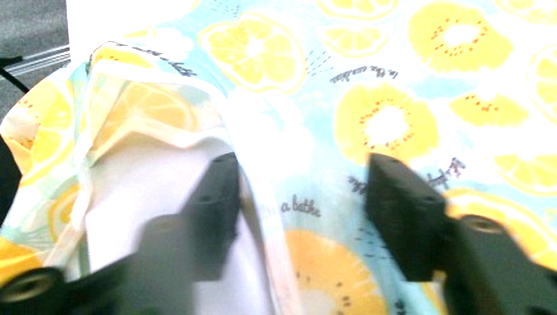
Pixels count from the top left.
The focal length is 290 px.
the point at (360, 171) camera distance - 10.1 cm
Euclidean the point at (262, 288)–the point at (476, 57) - 13.9 cm
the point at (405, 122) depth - 11.6 cm
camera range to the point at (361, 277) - 8.6 cm
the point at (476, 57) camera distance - 13.3 cm
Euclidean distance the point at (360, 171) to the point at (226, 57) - 9.2 cm
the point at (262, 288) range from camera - 8.8 cm
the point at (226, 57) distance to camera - 14.8 cm
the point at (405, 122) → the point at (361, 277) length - 6.4 cm
